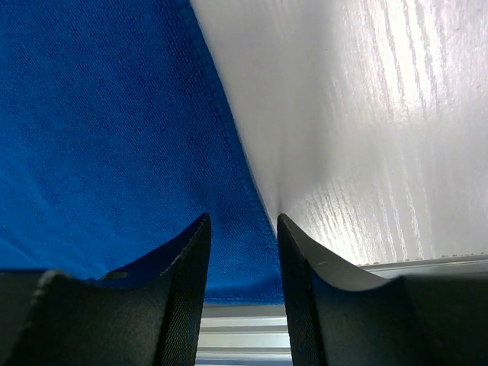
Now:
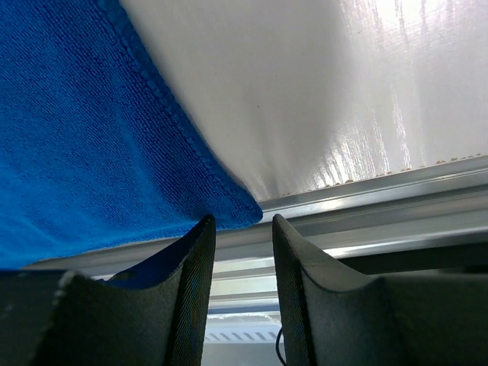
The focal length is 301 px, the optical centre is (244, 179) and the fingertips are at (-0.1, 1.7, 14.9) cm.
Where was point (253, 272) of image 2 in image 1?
[266, 329]
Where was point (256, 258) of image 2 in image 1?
[270, 317]
